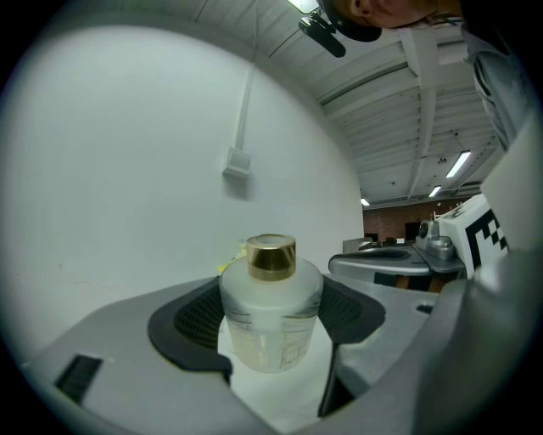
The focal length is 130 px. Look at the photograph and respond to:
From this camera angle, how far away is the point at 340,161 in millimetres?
1205

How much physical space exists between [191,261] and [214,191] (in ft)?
0.71

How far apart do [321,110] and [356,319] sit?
5.467ft

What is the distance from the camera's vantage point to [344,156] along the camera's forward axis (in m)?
1.34

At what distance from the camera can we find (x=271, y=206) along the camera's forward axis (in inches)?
20.47

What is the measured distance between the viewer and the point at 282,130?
2.019 ft

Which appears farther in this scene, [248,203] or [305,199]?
[305,199]

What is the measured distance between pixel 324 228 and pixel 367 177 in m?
3.28

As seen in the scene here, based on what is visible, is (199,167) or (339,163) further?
(339,163)

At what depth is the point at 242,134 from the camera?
0.45 metres

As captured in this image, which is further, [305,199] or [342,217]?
[342,217]

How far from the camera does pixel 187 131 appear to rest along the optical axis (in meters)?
0.32

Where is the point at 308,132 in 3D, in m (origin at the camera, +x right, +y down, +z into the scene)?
(0.258, -0.600, 0.804)

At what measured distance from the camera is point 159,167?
27.1cm

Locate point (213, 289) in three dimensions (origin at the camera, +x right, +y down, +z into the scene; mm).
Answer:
(-37, 45, 69)

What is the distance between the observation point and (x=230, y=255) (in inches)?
15.33

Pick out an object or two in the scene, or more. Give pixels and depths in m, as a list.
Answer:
- bottle (271, 319): 0.058 m

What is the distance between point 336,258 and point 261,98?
0.80 m
